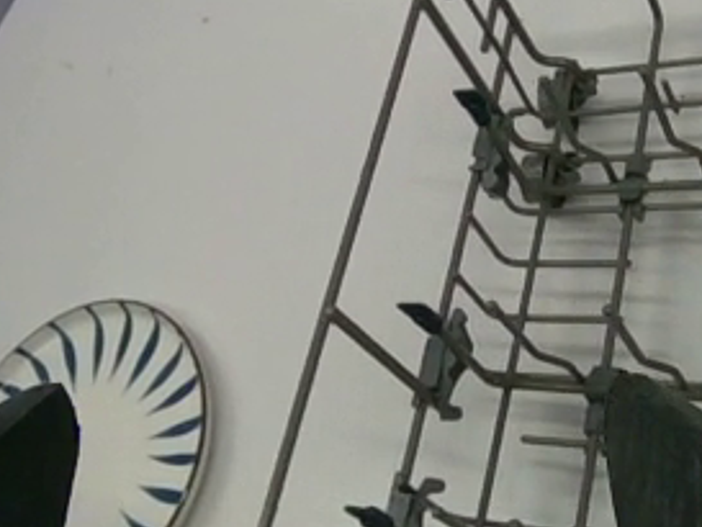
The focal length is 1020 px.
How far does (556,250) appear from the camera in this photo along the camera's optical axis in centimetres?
52.0

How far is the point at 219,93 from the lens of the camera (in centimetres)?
71.7

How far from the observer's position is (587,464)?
43.5 centimetres

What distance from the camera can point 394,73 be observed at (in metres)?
0.43

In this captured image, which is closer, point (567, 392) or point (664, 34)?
point (567, 392)

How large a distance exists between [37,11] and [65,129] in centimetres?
17.3

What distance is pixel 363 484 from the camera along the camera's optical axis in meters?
0.51

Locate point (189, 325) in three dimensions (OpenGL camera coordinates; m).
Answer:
(-0.099, -0.038, -0.623)

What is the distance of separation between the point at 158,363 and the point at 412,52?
249 mm

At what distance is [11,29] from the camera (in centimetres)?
91.2

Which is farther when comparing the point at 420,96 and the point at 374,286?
the point at 420,96

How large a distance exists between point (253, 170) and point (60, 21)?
0.32 meters

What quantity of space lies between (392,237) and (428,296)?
49 millimetres

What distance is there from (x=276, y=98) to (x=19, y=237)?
224 mm

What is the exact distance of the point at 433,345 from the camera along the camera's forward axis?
431 mm

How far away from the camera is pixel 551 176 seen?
0.52 meters

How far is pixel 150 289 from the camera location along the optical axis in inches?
25.82

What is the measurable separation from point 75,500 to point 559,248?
315 millimetres

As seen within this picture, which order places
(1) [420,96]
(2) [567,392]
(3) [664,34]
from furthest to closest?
(1) [420,96], (3) [664,34], (2) [567,392]

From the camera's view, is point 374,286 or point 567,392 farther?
point 374,286

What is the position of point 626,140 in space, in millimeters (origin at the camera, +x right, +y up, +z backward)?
(145, 65, -533)

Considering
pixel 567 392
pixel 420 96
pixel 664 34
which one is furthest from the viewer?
pixel 420 96

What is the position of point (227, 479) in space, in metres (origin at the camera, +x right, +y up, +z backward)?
(-0.067, -0.117, -0.553)
